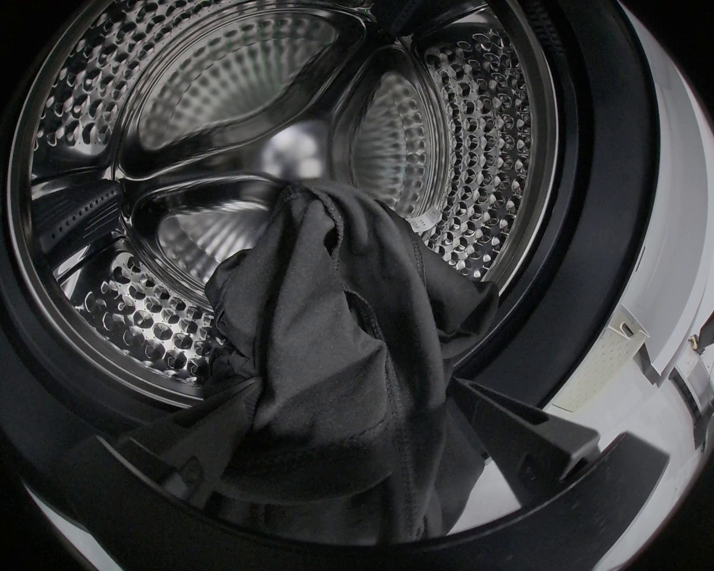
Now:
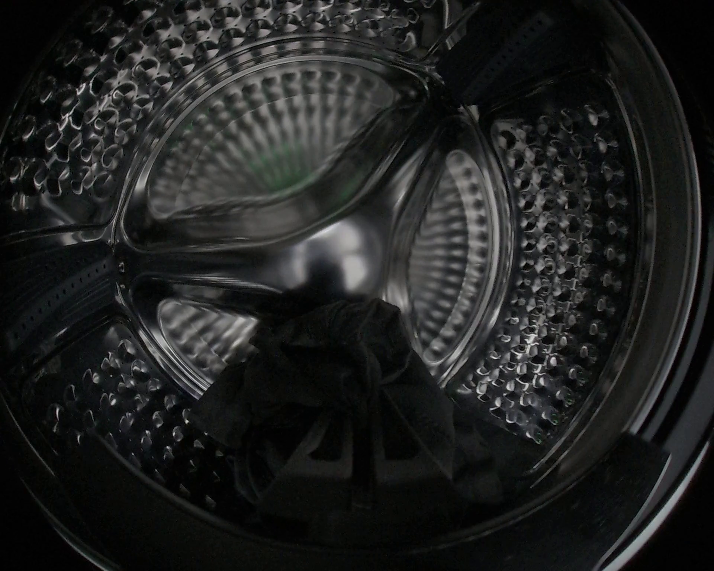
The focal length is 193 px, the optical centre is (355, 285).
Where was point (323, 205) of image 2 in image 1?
[279, 117]
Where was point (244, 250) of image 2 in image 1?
[222, 158]
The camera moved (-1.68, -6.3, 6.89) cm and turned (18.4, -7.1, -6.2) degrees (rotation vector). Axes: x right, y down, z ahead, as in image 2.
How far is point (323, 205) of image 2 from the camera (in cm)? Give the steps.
Same point in image 1: (279, 117)
Lens distortion: too large to triangulate
Depth by eye ≈ 15.0 cm
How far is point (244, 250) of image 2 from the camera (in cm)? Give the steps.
Same point in image 1: (222, 158)
Lens distortion: too large to triangulate
Depth by eye ≈ 14.4 cm
